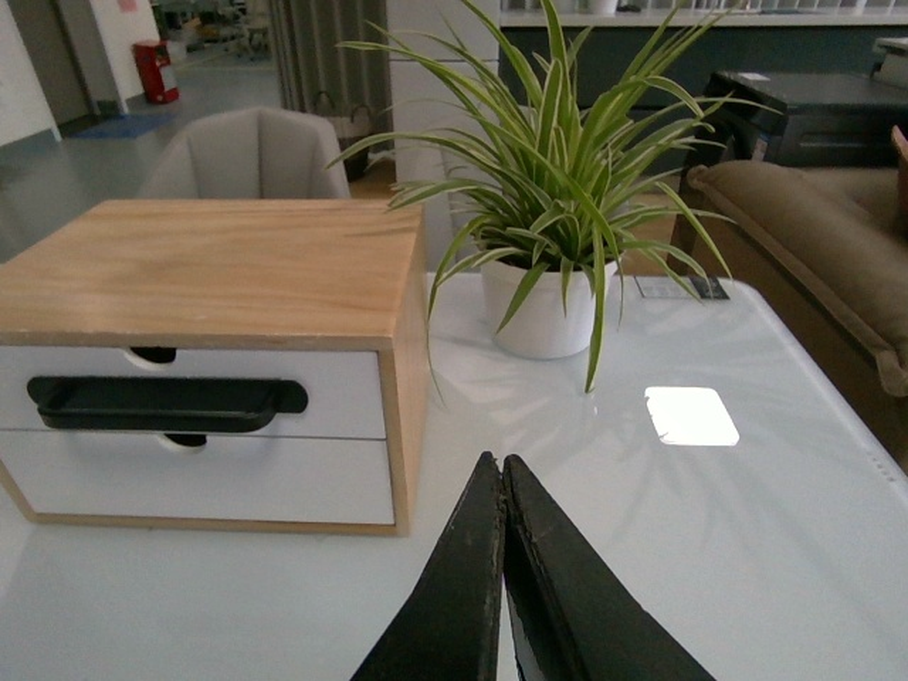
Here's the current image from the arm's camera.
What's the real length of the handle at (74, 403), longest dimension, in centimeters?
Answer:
18.8 cm
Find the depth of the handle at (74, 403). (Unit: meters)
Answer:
0.394 m
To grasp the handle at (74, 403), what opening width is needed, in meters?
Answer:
0.038 m
